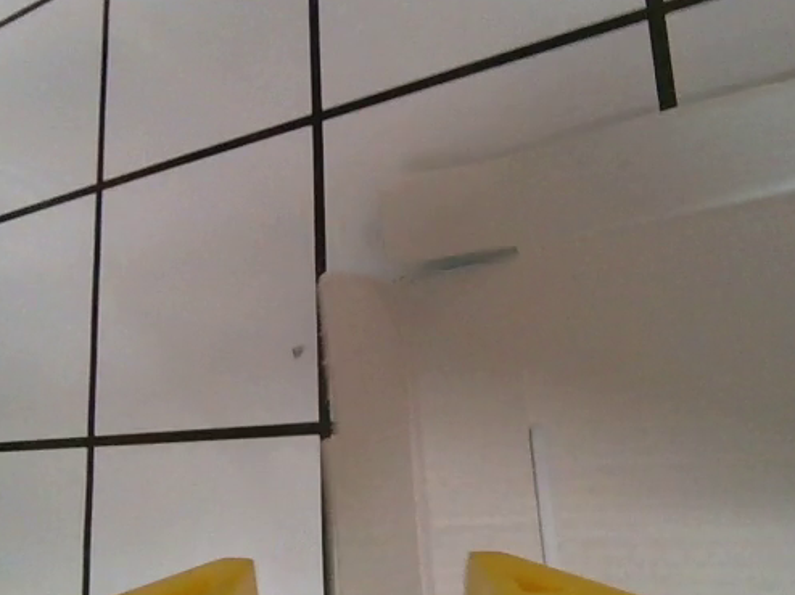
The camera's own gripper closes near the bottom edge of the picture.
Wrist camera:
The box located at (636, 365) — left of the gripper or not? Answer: No
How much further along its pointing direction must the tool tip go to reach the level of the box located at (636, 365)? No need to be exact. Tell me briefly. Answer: About 0.07 meters.
